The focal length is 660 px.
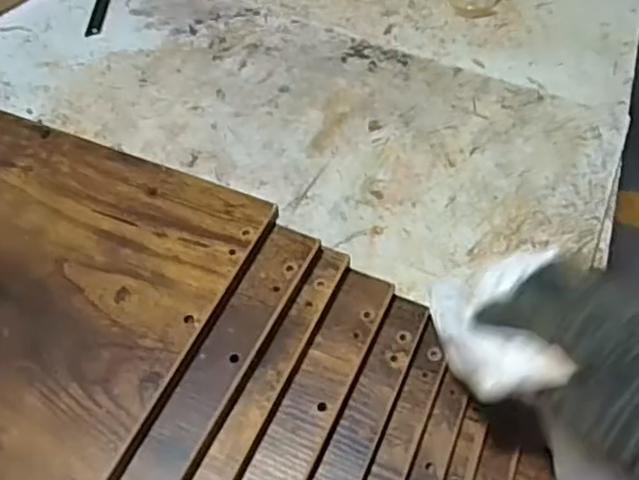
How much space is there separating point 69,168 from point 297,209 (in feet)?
0.65

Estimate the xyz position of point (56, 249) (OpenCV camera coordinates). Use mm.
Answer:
(-150, 5, 381)

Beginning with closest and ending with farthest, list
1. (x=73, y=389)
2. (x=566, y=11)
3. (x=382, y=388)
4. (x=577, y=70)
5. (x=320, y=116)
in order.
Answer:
(x=73, y=389) < (x=382, y=388) < (x=320, y=116) < (x=577, y=70) < (x=566, y=11)

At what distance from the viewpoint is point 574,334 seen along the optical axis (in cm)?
32.3

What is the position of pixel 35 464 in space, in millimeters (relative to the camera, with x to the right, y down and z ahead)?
(-130, 103, 309)

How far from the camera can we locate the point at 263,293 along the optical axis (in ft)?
1.24

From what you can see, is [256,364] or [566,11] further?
[566,11]

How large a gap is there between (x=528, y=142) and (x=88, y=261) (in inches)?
16.28

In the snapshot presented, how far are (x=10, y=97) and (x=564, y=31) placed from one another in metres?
0.60

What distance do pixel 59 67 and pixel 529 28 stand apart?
1.702 ft

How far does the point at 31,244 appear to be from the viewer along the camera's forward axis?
1.256 feet

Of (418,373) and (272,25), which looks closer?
(418,373)

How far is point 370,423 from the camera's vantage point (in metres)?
0.37

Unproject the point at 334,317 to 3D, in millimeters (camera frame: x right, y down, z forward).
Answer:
(9, 46, 396)

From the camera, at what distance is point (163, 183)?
413mm

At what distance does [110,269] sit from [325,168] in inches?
10.16

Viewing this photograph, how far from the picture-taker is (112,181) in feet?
1.35

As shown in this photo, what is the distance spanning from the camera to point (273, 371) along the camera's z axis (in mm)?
362

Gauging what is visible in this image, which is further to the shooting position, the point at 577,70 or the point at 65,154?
the point at 577,70

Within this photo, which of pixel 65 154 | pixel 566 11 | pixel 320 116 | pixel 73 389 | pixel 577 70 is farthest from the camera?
pixel 566 11

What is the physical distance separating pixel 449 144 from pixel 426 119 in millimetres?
40

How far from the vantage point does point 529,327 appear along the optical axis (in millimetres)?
343

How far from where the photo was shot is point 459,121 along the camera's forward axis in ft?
2.05
